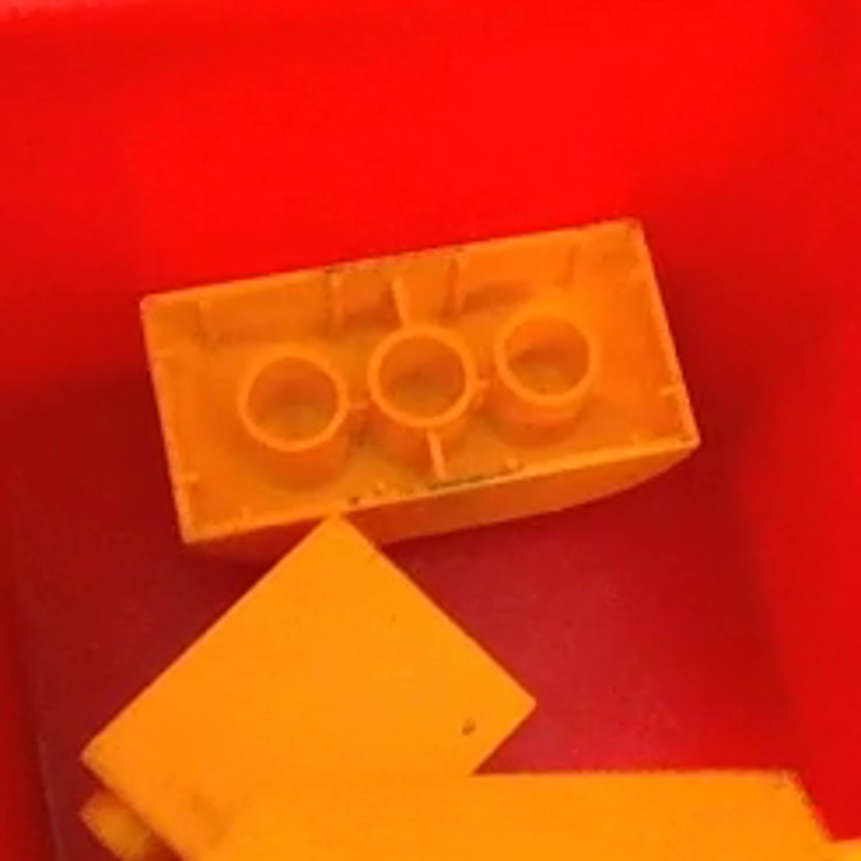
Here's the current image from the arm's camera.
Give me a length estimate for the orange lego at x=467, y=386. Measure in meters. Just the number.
0.063
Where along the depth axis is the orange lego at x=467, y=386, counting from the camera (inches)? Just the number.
6.6
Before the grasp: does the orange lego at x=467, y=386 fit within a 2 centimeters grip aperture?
No.
